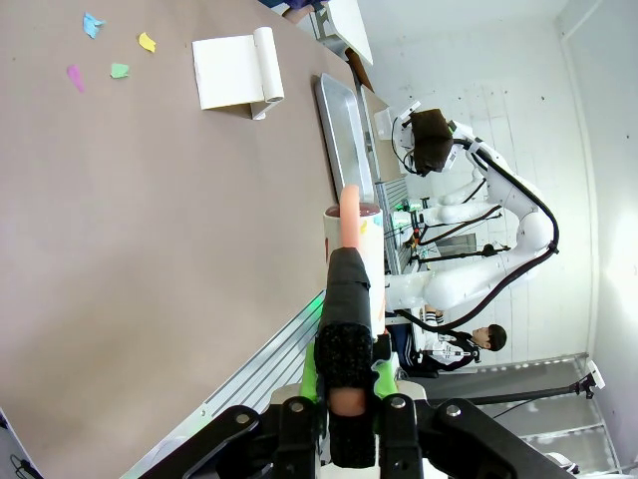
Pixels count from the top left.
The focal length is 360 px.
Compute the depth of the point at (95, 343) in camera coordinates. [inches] ~10.4 inches.
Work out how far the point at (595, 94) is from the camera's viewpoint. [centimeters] ~261.0 centimeters.
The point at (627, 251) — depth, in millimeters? ~2492 millimeters.
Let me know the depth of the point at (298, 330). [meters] ~0.601 meters.
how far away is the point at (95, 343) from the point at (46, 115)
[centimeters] ~20.2 centimeters.
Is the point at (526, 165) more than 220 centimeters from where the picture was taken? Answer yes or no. Yes.
